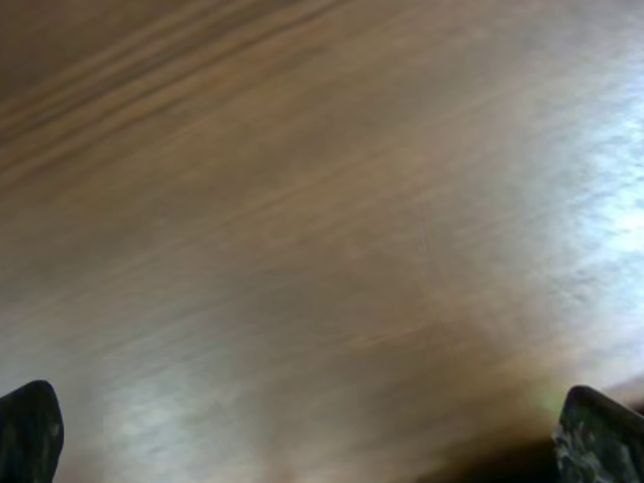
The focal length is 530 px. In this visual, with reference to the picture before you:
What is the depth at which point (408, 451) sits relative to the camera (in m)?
0.364

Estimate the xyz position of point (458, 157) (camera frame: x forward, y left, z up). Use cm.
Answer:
(27.0, -6.9, 4.2)

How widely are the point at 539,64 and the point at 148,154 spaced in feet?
0.640

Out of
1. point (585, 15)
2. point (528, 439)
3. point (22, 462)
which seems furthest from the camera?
point (528, 439)

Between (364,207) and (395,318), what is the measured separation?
74 mm

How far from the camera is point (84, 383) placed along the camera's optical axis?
0.334 meters

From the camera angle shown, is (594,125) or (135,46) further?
(594,125)

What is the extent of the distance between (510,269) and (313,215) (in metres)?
0.115

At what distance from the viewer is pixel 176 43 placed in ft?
0.795

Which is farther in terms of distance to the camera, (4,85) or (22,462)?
(4,85)

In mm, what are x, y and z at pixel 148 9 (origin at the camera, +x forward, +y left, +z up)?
(235, 79, 105)

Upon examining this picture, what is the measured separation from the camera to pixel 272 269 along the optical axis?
0.298 metres

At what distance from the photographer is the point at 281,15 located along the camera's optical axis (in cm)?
23.8

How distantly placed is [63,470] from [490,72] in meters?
0.375

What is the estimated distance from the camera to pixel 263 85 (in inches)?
9.92

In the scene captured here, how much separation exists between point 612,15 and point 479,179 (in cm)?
9.4

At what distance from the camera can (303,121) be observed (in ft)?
0.854

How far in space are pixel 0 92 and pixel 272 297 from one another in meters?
0.174

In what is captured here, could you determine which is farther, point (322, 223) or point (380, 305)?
point (380, 305)

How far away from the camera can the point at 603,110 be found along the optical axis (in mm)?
260

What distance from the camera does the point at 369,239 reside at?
0.290 metres

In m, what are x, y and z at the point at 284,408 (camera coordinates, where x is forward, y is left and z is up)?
(0.345, 0.024, -0.108)

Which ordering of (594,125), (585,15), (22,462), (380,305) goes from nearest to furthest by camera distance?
(22,462) < (585,15) < (594,125) < (380,305)
